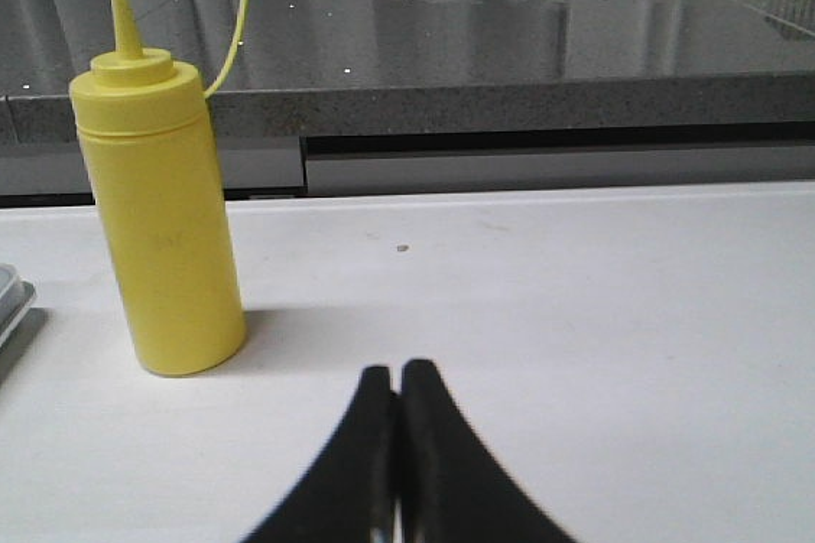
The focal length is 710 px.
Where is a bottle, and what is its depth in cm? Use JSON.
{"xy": [146, 139], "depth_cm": 33.1}
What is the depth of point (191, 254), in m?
0.368
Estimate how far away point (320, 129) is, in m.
0.570
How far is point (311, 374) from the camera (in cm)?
39.9
